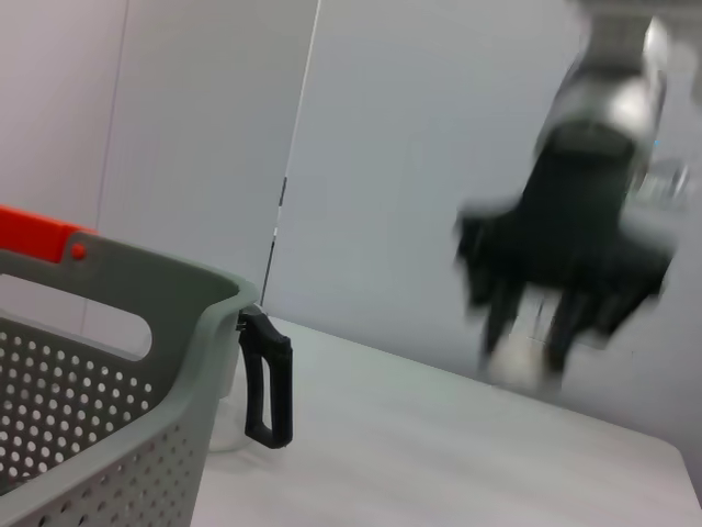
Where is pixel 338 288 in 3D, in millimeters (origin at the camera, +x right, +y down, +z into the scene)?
(-7, 30, 958)

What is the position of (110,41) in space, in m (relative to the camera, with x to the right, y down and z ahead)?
(-0.198, -0.192, 0.573)

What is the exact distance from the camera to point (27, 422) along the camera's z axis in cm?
39.7

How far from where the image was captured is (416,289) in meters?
0.927

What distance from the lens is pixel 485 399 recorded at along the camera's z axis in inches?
32.95

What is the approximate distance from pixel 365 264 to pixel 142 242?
13.75 inches

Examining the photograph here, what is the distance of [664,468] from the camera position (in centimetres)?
75.0

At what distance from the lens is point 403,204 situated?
91.7 cm

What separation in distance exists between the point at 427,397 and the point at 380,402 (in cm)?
7.3

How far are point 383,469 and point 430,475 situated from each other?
0.044 m

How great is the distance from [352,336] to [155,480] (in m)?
0.690

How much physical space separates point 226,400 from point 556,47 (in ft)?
1.913

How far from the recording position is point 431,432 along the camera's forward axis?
702mm

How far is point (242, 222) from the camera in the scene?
875 millimetres

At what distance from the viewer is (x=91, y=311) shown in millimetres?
645

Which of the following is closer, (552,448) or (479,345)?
(552,448)

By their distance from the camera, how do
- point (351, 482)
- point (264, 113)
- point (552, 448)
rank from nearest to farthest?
point (351, 482)
point (552, 448)
point (264, 113)

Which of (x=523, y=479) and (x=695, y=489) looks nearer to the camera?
(x=523, y=479)

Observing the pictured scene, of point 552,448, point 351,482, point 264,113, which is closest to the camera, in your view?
point 351,482

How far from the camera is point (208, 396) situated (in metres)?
0.308

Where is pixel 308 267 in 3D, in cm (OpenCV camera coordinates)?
(-5.0, 0.0, 96.6)

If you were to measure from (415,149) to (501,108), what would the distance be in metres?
0.123
